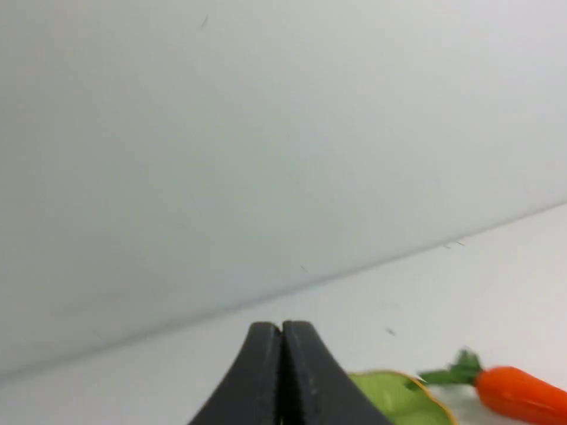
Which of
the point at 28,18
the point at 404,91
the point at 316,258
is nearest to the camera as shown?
the point at 28,18

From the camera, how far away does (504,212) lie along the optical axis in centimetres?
79.6

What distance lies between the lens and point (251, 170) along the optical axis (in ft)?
2.494

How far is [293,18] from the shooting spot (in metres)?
0.686

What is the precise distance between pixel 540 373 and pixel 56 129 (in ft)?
2.004

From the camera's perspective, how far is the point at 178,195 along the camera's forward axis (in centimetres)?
75.7

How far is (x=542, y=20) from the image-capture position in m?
0.687

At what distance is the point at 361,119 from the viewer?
0.743 meters

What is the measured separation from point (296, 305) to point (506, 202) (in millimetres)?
351

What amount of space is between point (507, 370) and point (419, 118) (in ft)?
1.235

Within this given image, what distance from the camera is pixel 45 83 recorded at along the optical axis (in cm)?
64.8

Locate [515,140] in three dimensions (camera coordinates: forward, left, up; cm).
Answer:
(75.3, -31.8, 9.8)

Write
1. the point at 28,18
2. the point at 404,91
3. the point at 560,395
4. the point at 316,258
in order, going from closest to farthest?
the point at 560,395 → the point at 28,18 → the point at 404,91 → the point at 316,258

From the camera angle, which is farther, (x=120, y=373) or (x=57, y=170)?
(x=120, y=373)

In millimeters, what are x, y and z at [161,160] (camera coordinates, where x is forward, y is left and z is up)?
(731, 168, 71)

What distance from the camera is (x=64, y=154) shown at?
69.3cm

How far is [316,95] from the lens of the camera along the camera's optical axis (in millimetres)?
726

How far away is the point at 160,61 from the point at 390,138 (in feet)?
1.069

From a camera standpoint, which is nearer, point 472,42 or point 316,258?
point 472,42

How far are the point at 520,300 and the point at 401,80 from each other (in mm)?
314

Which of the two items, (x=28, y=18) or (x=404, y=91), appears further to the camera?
(x=404, y=91)

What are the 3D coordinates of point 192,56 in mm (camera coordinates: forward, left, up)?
(680, 115, 198)

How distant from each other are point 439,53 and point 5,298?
68.8 centimetres
